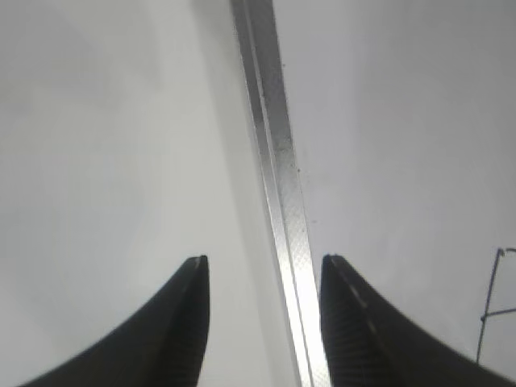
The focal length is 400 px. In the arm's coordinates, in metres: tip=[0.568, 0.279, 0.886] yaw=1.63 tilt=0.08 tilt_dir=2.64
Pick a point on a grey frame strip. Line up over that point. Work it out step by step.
Grey frame strip: at (255, 22)
Going straight down, the gripper lands at: (257, 195)
Gap right in the picture: about -0.002 m
Gap up in the picture: about 0.084 m
Picture right, in the arm's axes = (cos(yaw), sin(yaw)) = (cos(1.63), sin(1.63)) = (-0.059, 0.998)
Picture up, in the arm's axes = (-sin(yaw), cos(yaw)) = (-0.998, -0.059)
Move = gap right * picture right + gap up * picture up = -0.002 * (-0.059, 0.998) + 0.084 * (-0.998, -0.059) = (-0.084, -0.007) m
New position = tip + move = (0.568, 0.279) + (-0.084, -0.007) = (0.484, 0.272) m
Length of the move = sqrt((-0.084)^2 + (-0.007)^2) = 0.084 m
Lined up already (within 0.02 m)? 0.084 >= 0.02, so no
